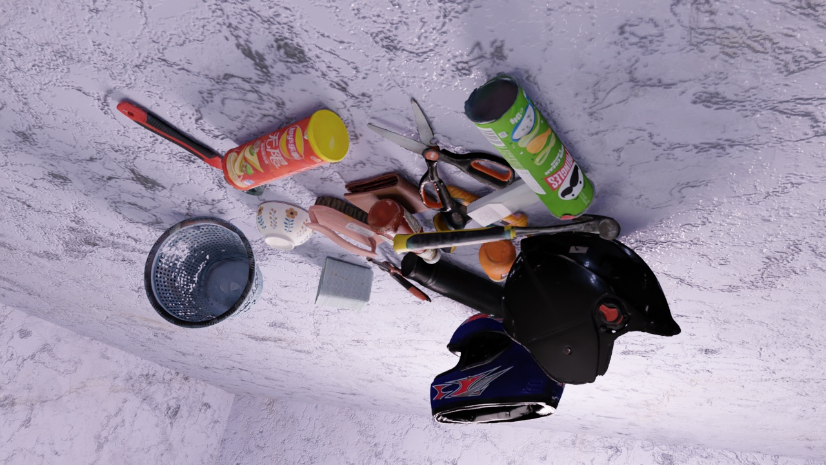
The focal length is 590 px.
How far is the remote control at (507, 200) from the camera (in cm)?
89.4
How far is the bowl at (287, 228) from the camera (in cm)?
112.0
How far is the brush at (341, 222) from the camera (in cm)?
104.5
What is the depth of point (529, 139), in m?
0.712
